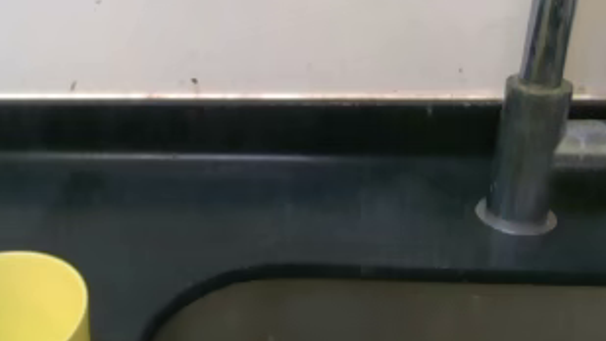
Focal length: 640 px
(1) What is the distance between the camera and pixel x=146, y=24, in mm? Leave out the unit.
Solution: 472
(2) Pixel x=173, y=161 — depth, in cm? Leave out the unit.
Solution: 49.6
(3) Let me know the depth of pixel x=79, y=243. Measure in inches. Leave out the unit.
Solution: 15.7
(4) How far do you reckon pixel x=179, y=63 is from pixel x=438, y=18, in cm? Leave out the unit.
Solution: 19.4
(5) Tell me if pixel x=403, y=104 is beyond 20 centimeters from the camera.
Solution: yes
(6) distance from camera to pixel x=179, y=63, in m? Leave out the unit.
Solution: 0.487
